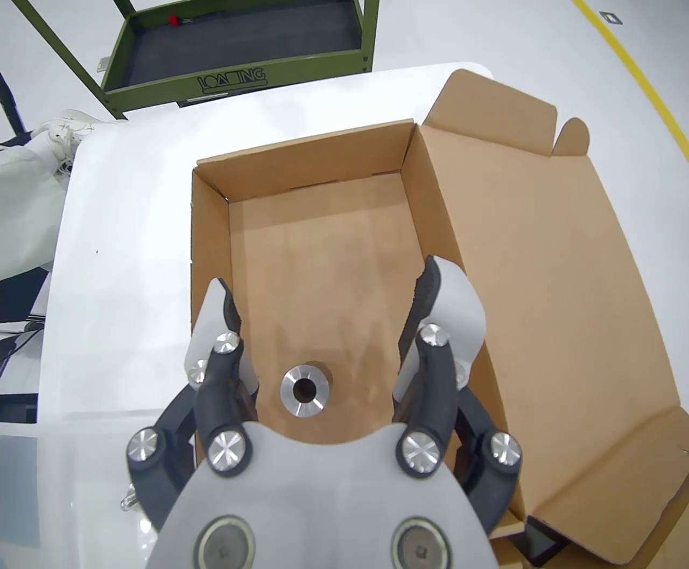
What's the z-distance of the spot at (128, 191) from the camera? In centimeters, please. Looks like 31.9 centimeters.
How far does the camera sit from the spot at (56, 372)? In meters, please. Maybe 0.267 meters.
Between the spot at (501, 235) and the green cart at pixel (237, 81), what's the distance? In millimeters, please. Approximately 659 millimeters.
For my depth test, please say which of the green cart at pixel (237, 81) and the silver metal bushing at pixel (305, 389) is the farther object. The green cart, by depth.
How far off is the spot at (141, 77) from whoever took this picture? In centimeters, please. The camera is 62.2 centimeters from the spot at (141, 77).
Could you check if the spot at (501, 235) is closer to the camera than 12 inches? yes
